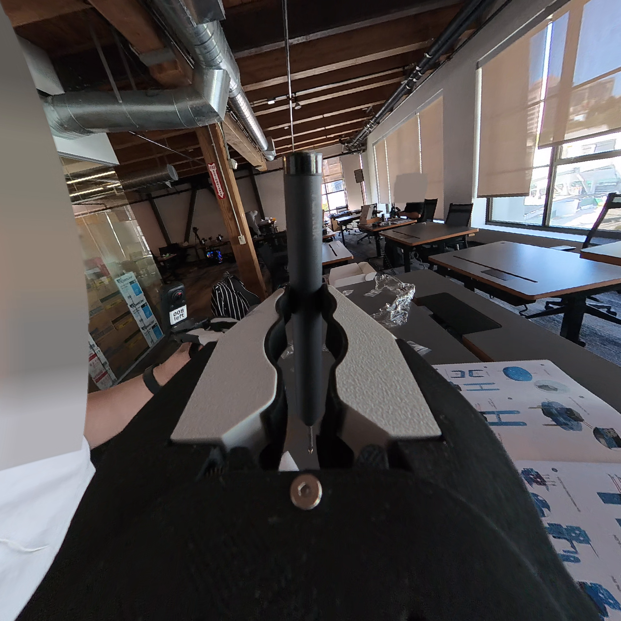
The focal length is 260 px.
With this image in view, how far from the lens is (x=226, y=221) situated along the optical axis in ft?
12.599

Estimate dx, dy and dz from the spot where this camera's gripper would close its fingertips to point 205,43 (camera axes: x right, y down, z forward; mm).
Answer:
(-848, -2151, 1956)

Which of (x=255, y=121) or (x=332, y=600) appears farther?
(x=255, y=121)

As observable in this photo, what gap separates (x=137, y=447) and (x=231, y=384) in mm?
26

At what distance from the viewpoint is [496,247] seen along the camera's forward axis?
239.4 centimetres

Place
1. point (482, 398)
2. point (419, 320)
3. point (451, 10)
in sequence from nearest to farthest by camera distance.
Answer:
point (482, 398), point (419, 320), point (451, 10)

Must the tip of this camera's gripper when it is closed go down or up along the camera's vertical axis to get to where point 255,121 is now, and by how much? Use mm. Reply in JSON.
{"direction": "up", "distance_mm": 3192}

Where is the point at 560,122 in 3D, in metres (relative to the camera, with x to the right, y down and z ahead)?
(3.067, -2.305, 3.198)

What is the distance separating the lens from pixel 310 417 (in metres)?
0.169

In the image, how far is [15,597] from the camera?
247 millimetres

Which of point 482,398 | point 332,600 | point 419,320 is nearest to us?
point 332,600

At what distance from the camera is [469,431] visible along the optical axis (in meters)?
0.065

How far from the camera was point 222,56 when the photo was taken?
94.37 inches

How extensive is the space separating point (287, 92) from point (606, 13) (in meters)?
3.955

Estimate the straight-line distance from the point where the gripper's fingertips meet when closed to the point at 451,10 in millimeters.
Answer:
5650

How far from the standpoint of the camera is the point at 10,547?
0.259 metres

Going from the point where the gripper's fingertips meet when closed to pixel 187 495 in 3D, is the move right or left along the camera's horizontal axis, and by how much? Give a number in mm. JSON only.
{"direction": "left", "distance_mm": 22}

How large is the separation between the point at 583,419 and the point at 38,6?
3789mm

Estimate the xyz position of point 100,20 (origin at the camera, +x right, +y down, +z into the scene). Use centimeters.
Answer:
(-204.0, -282.3, 253.4)

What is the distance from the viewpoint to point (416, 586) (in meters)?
0.039

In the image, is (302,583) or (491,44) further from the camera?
(491,44)

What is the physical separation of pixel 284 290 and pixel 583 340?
2.827 metres

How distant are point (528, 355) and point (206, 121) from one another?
347.1 centimetres

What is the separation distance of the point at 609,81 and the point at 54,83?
5.864 m

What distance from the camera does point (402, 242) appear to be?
3.059 m

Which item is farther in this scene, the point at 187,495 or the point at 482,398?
the point at 482,398

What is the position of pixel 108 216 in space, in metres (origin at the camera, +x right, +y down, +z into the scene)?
(-2.552, -1.183, 3.292)
